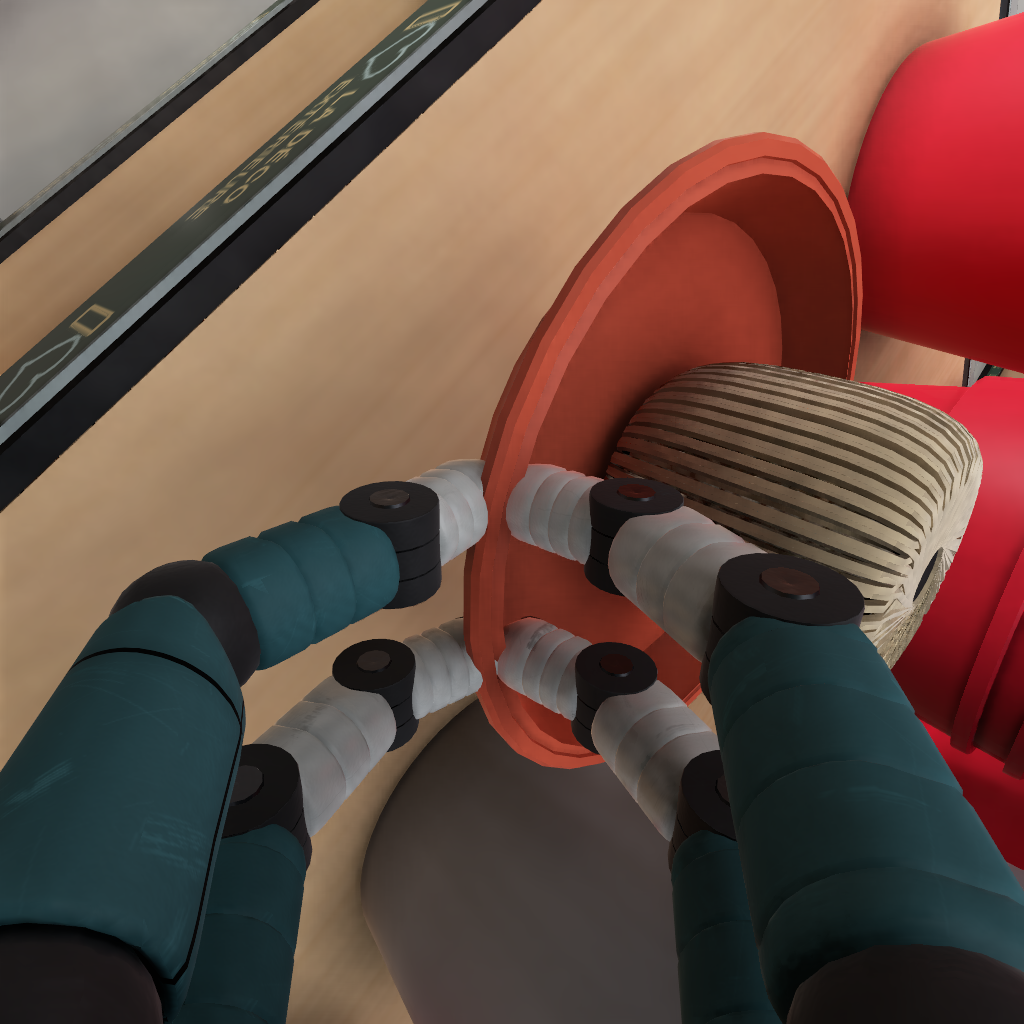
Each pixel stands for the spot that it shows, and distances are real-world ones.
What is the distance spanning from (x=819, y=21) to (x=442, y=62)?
27.0 cm

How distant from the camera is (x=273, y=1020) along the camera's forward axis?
73 mm

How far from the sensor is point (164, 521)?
20.1cm

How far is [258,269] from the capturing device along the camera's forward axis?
0.196m

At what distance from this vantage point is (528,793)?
27.8 cm

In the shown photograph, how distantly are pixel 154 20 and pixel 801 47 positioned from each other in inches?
24.08

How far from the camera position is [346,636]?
26.6 cm

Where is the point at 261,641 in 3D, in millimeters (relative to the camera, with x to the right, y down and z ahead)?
(-33, 17, 82)

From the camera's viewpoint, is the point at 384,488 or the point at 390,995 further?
the point at 390,995

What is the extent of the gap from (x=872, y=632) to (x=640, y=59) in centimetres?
26.7

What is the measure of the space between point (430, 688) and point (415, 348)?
155mm

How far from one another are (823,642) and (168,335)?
0.192m

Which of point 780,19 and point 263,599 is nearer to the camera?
point 263,599

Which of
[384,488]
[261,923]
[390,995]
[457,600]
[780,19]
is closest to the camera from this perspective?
[261,923]

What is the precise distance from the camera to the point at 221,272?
19.0 cm

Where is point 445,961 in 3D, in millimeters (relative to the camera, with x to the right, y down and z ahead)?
(-27, 184, 258)

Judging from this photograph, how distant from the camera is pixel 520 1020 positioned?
0.740 ft

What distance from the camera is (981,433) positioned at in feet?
0.929

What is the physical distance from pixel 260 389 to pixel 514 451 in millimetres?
129

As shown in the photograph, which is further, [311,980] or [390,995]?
[390,995]

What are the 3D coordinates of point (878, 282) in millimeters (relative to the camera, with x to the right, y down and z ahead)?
(264, -165, 452)

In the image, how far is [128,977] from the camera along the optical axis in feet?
0.136

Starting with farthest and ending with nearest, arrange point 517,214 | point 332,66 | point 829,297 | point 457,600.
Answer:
point 332,66, point 457,600, point 517,214, point 829,297
